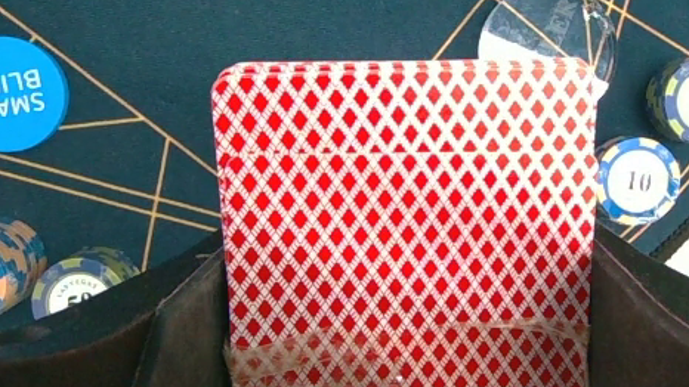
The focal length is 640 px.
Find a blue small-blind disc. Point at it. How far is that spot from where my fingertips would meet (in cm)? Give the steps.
Where the fingertips would meet: at (419, 212), depth ≈ 14.9 cm
Blue small-blind disc: at (5, 84), depth ≈ 27.2 cm
Forward = object depth − fingertip depth = 27.2 − 14.9 = 12.3 cm
Right of the fingertips ≈ -18.1 cm
Down from the fingertips ≈ -3.9 cm
Total distance = √(forward² + right² + down²) = √(12.3² + (-18.1)² + (-3.9)²) = 22.2 cm
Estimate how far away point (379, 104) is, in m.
0.107
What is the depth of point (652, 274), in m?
0.099
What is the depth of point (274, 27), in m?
0.286
